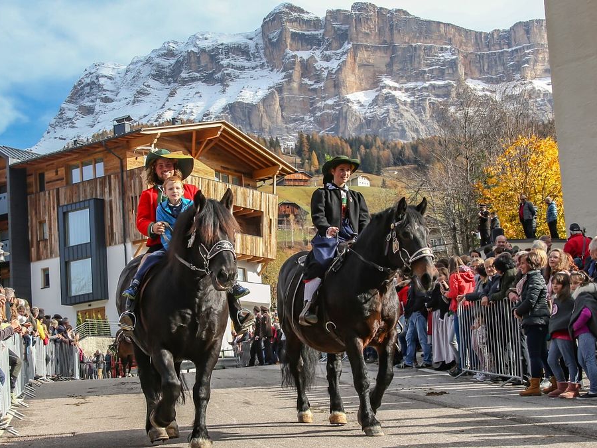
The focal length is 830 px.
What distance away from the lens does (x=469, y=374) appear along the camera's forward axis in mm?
15538

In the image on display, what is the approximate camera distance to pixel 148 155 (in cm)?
990

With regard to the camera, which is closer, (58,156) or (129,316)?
(129,316)

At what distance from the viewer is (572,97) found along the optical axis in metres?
25.7

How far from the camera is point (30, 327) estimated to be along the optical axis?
18.2 meters

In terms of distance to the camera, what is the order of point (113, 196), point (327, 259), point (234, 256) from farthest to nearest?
point (113, 196)
point (327, 259)
point (234, 256)

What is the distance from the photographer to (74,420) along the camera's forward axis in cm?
1142

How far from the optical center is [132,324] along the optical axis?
880 cm

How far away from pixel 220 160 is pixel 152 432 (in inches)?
1752

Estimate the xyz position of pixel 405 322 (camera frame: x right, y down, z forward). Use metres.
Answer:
(2.45, 2.26, 19.01)

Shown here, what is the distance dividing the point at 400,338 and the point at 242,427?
1081cm

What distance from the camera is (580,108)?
25.4 m

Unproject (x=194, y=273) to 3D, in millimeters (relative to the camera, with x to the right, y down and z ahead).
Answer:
(-1037, 487, 8266)

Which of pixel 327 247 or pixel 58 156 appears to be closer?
pixel 327 247

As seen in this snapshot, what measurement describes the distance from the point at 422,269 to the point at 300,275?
246 centimetres

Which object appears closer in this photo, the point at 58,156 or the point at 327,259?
the point at 327,259

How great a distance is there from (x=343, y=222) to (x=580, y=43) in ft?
58.9

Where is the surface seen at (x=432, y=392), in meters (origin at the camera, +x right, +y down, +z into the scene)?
(2.03, 2.54, 12.54)

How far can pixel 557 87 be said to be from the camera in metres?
26.1

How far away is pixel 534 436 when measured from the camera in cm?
764

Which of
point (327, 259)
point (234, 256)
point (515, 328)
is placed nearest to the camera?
point (234, 256)

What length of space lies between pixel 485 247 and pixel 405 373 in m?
11.0

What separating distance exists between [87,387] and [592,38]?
1760 cm
